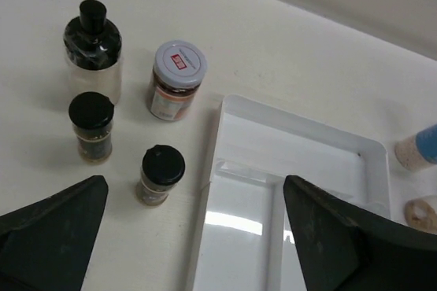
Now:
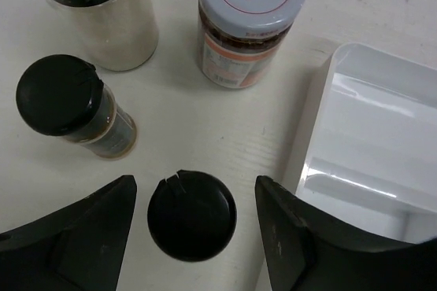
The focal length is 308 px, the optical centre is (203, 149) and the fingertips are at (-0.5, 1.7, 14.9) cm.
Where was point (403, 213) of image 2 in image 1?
[271, 185]
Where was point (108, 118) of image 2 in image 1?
[108, 130]
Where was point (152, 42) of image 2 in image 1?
[119, 93]
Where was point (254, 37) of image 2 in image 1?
[183, 87]
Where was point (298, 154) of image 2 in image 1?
[209, 155]
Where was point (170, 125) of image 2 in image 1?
[132, 143]
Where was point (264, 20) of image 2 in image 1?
[187, 79]
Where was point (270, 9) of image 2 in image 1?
[190, 74]
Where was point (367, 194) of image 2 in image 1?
[251, 177]
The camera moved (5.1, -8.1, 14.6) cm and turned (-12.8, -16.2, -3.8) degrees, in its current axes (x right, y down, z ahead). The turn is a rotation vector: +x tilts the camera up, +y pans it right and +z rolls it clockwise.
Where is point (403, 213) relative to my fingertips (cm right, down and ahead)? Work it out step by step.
In image 1: (271, 185)
Lens distortion: small
With the camera's turn undone = (271, 185) rotated by (12.8, 16.2, 3.8) degrees = (371, 124)
Parallax in y = 124 − 213 = -89 px
Pixels from centre = 124 − 149 = -25 px
Depth = (focal length × move down − pixels from centre × move ahead) ÷ parallax = (308 × (-8.1) − (-25) × 14.6) ÷ (-89) = (-2494.8 − (-365)) ÷ (-89) = -2129.8 ÷ (-89) = 23.9 cm
Right of the camera ≈ 15.8 cm
Down from the camera ≈ 5.1 cm
Offset = (right, down, depth) − fingertips = (15.8, 5.1, 23.9) − (-0.5, 1.7, 14.9) = (16.3, 3.4, 9.0) cm
Would closing now pinch that exact spot? no
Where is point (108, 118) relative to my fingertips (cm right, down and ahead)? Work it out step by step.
In image 1: (108, 130)
Lens distortion: small
With the camera's turn undone = (108, 130) rotated by (12.8, 16.2, 3.8) degrees = (200, 57)
Parallax in x = 200 − 108 = 92 px
Pixels from centre = 200 − 203 = -3 px
Depth = (focal length × move right − pixels from centre × move ahead) ÷ parallax = (308 × 5.1 − (-3) × 14.6) ÷ 92 = (1570.8 − (-43.8)) ÷ 92 = 1614.6 ÷ 92 = 17.6 cm
Right of the camera = (x − centre x) × depth ÷ focal length = (108 − 203) × 17.6 ÷ 308 = -5.4 cm
Down from the camera = (y − centre y) × depth ÷ focal length = (118 − 149) × 17.6 ÷ 308 = -1.8 cm
Offset = (right, down, depth) − fingertips = (-5.4, -1.8, 17.6) − (-0.5, 1.7, 14.9) = (-4.9, -3.5, 2.7) cm
Would closing now pinch that exact spot? no
